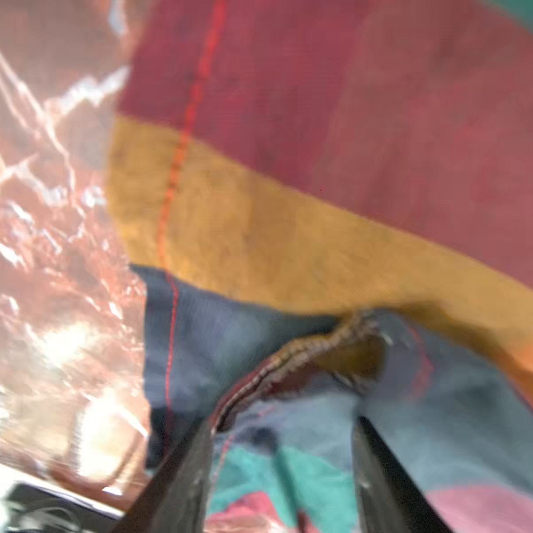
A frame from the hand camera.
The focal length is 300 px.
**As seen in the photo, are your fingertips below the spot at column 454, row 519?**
no

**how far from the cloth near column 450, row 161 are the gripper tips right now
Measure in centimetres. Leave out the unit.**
8.6

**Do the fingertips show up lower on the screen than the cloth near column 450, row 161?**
yes

